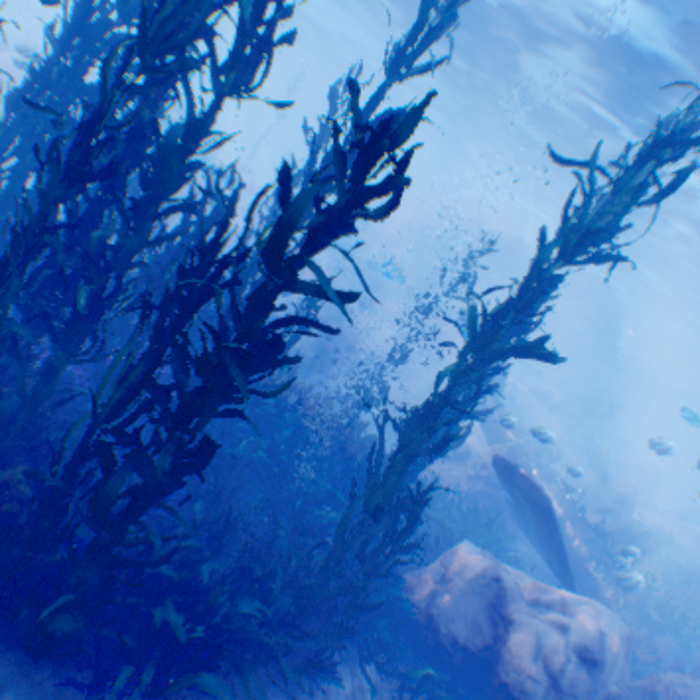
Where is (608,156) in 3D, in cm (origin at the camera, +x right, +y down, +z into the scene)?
(1114, -831, 2641)

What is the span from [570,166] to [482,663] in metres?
7.25

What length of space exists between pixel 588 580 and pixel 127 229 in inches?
551

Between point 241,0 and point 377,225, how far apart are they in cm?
2831

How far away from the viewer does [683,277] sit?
37.4 metres

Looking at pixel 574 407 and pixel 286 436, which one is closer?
pixel 286 436

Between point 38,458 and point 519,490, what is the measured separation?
8327 millimetres

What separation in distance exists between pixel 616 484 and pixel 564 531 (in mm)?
10244

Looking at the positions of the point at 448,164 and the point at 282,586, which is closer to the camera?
the point at 282,586

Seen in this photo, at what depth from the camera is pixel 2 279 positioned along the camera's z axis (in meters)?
5.50

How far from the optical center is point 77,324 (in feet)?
20.7

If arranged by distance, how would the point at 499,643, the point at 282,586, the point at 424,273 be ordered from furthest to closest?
the point at 424,273 → the point at 499,643 → the point at 282,586

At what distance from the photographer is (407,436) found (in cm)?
752

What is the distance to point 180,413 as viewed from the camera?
5.25 m

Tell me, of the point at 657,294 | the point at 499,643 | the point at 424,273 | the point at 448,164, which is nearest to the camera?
the point at 499,643

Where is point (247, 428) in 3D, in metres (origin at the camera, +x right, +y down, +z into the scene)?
(-1.70, 1.33, 10.83)

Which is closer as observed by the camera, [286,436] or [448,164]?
[286,436]

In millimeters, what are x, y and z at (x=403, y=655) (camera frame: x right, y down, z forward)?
(870, 4822, 9976)

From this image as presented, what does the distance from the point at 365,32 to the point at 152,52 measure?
3249cm

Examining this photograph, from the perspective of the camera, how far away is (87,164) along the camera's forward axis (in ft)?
17.4

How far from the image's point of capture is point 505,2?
771 inches

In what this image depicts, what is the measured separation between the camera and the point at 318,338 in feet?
85.0

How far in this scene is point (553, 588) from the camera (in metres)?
10.3
